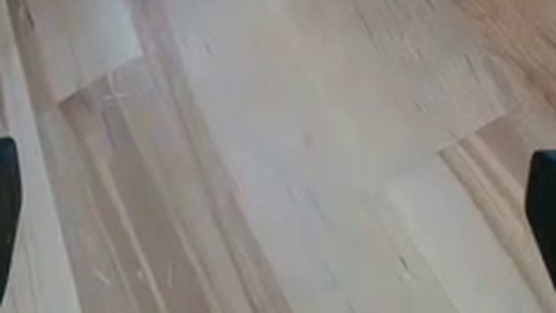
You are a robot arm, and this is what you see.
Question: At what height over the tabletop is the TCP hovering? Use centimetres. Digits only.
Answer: 8.6

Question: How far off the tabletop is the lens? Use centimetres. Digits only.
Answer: 17.9

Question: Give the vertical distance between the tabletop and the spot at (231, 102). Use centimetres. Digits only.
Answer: 0.0

